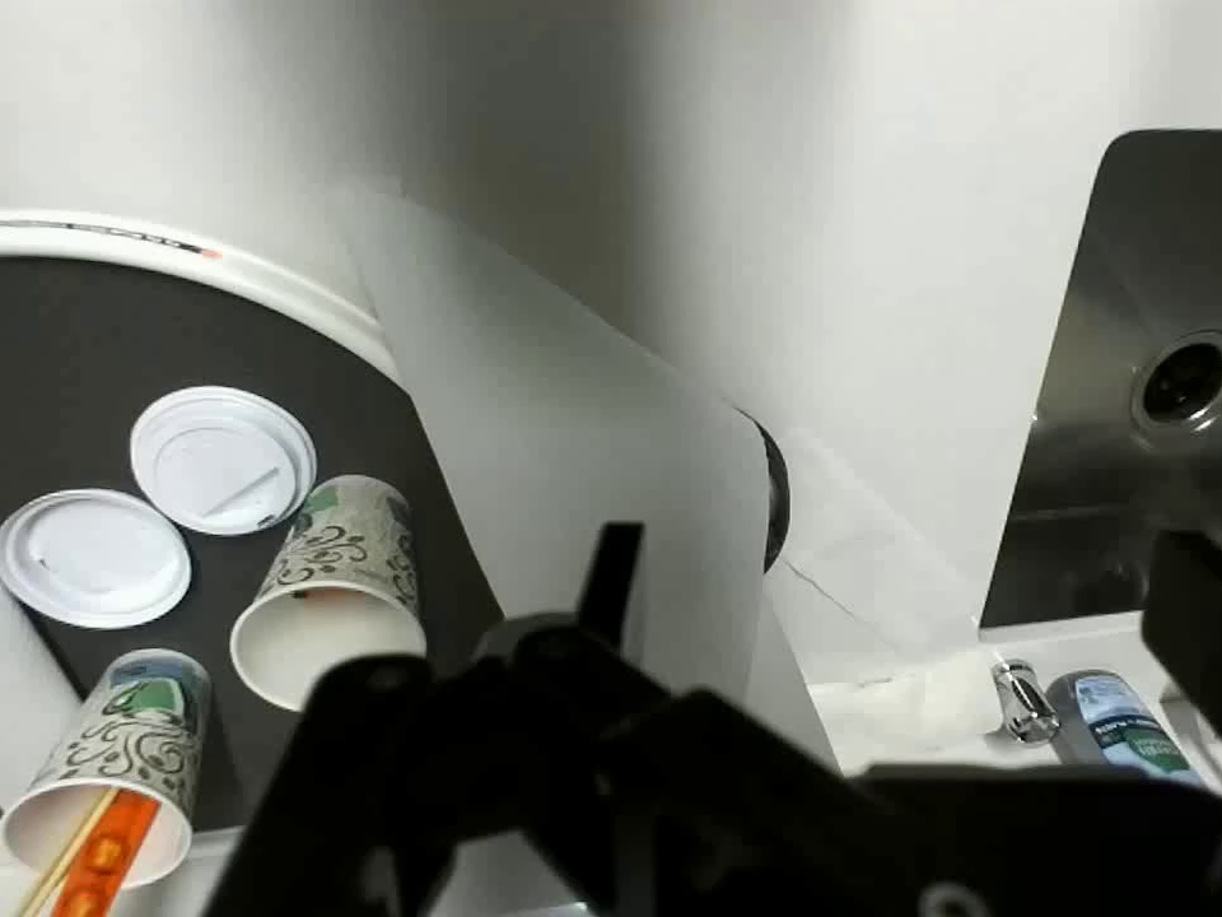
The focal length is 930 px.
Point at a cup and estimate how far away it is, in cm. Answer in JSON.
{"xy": [330, 613], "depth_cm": 47.4}
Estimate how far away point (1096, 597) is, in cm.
100.1
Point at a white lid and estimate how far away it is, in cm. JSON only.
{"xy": [92, 558], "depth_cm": 53.0}
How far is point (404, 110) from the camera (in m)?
0.455
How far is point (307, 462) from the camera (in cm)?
52.2
